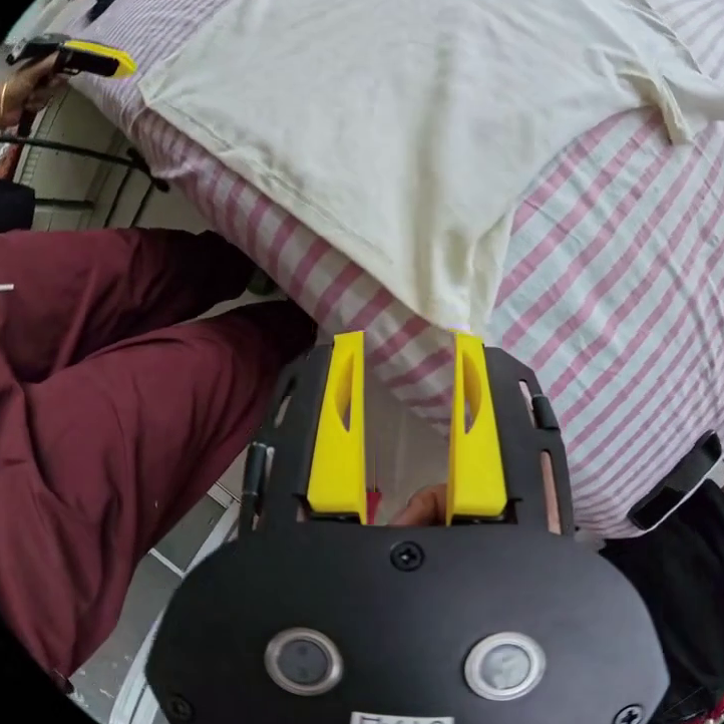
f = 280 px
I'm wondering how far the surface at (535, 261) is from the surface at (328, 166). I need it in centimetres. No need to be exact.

It's about 18 cm.

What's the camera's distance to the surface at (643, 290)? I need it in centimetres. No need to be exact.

The camera is 16 cm from the surface at (643, 290).

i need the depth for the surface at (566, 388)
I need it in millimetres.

202 mm from the camera.

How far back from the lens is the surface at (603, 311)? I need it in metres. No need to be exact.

Approximately 0.18 m.

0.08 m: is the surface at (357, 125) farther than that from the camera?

Yes

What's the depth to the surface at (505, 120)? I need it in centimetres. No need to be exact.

The depth is 15 cm.

